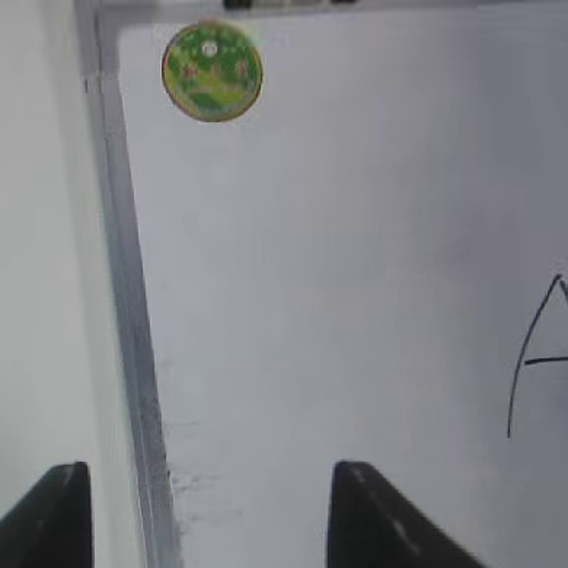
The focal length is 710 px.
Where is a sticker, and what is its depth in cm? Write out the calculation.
Position in the image: (213, 67)
Endpoints: (162, 71), (262, 71)
Apparent size = 262 - 162 = 100 px
Real size ≈ 5.4 cm
Depth = focal length · real size / apparent size = 710 · 5.4 / 100 = 38.3 cm
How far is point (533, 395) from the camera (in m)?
0.394
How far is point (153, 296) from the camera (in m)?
0.372
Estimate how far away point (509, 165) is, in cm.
40.2
